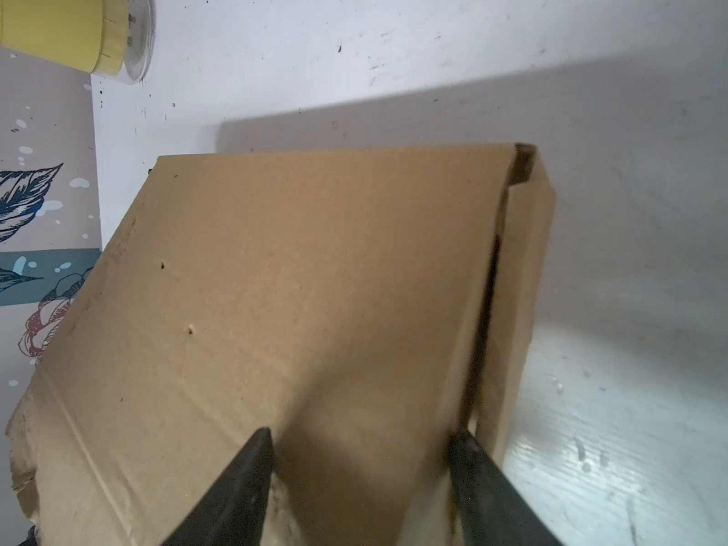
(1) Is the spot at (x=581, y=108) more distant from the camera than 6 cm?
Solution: yes
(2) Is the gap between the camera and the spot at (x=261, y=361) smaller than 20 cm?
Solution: yes
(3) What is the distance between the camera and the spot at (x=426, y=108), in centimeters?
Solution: about 15.5 cm
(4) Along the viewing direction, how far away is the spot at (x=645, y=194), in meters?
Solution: about 0.109 m
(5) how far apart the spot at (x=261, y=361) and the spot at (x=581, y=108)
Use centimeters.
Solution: about 15.1 cm
